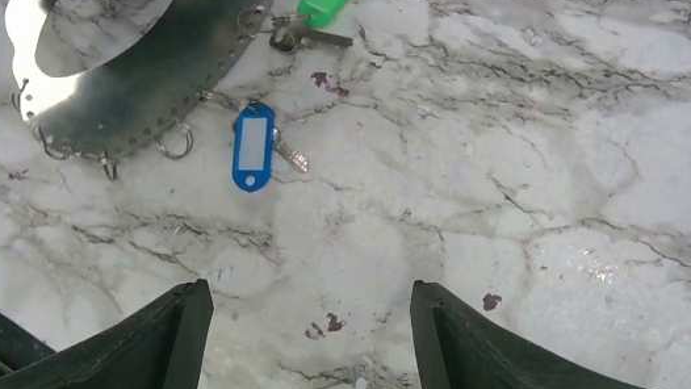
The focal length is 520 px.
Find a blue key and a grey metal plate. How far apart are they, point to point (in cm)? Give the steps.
Blue key: pixel (254, 122), depth ≈ 29.1 cm
Grey metal plate: pixel (103, 112), depth ≈ 31.5 cm
Gap in the image plane ≈ 9.7 cm
Depth gap = 31.5 − 29.1 = 2.4 cm
Total distance = √(gap in the image plane² + depth gap²) = √(9.7² + 2.4²) = 10.0 cm
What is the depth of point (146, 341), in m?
0.10
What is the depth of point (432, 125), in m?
0.27
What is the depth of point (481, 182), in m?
0.26
